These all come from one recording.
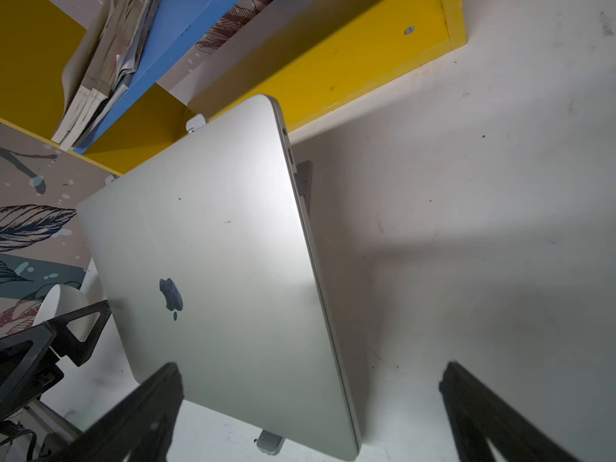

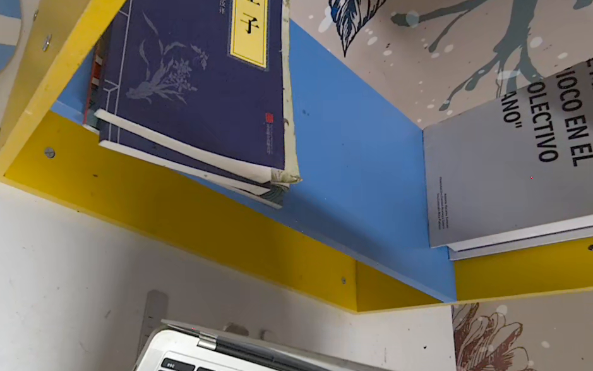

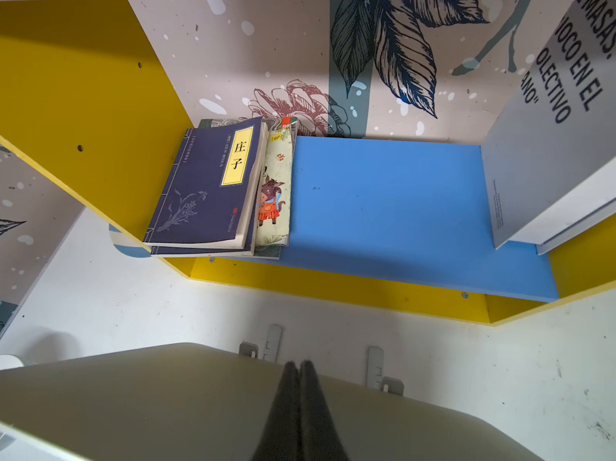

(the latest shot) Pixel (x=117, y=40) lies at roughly 26.9 cm from the camera.
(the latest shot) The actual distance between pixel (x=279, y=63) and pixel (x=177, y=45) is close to 21.0 cm.
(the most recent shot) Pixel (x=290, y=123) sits 41.1 cm from the camera.
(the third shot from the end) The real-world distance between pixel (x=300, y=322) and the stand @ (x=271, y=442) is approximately 10.9 cm.
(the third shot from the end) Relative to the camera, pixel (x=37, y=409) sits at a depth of 49.4 cm.
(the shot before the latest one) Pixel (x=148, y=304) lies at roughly 38.9 cm from the camera.
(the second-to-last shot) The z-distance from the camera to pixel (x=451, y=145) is 57.6 cm.
